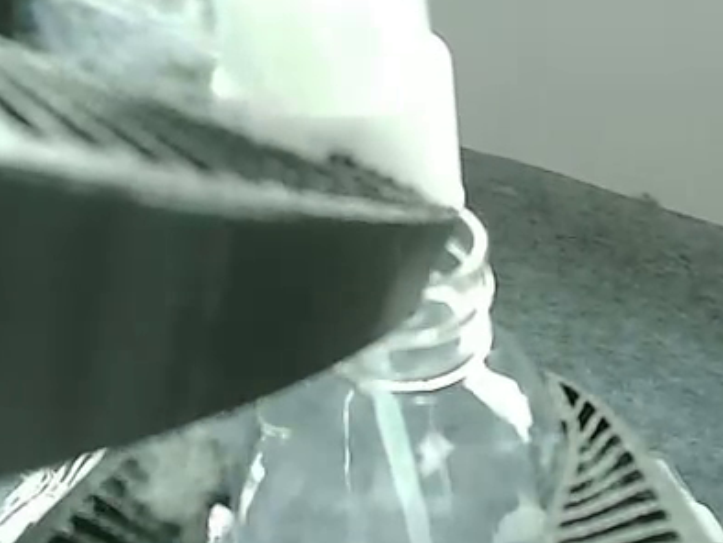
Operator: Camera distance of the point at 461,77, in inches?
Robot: 18.2
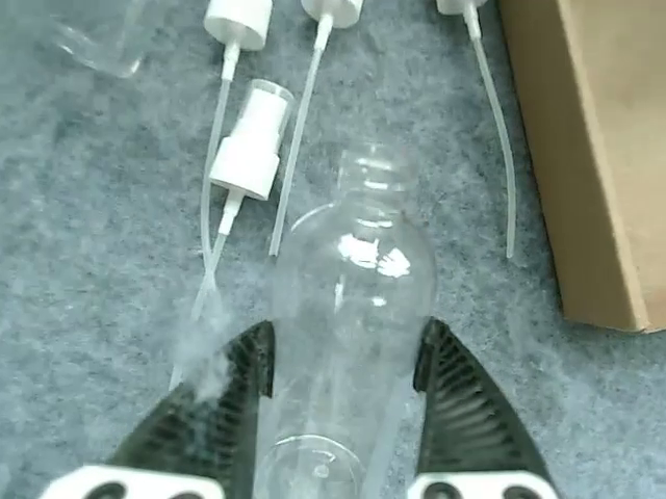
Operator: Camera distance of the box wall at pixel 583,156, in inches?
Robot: 6.5
